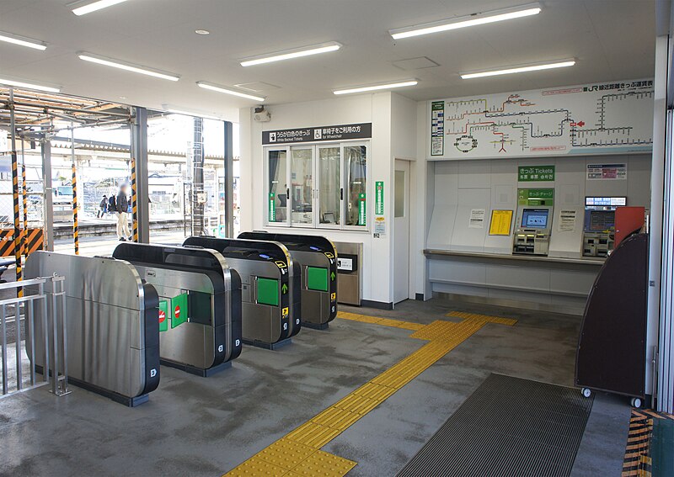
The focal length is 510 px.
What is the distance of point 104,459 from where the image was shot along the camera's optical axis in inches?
128

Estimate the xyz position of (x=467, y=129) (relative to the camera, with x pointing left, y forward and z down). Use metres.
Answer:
(-1.95, 7.68, -1.63)

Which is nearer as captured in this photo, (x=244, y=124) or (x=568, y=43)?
(x=568, y=43)

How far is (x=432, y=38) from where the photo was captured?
491 cm

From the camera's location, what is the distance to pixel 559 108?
7020 millimetres

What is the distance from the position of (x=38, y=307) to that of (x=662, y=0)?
18.3ft

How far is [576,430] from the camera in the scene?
12.3 ft

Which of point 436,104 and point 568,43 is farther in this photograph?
point 436,104

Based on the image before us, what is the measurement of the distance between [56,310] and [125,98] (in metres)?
4.50

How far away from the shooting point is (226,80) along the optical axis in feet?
22.3

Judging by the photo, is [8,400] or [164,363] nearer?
[8,400]

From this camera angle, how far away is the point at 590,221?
7.13 m

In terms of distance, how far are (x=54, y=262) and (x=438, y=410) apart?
3.57 m

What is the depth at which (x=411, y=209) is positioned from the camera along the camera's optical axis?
8.23 metres

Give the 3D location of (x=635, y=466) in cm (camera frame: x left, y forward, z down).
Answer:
(-188, 322, 144)

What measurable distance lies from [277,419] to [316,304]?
2.72m

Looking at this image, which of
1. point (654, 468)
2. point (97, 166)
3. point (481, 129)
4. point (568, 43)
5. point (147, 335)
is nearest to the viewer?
point (654, 468)

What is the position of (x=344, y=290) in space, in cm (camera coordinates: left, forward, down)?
(-11, 793, 81)

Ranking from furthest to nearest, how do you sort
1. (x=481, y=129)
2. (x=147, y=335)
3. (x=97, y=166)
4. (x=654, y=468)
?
(x=97, y=166)
(x=481, y=129)
(x=147, y=335)
(x=654, y=468)

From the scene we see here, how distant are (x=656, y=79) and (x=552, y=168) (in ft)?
11.6

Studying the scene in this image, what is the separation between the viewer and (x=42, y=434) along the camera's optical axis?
11.8ft

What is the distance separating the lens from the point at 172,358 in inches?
199

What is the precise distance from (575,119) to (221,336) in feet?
17.9
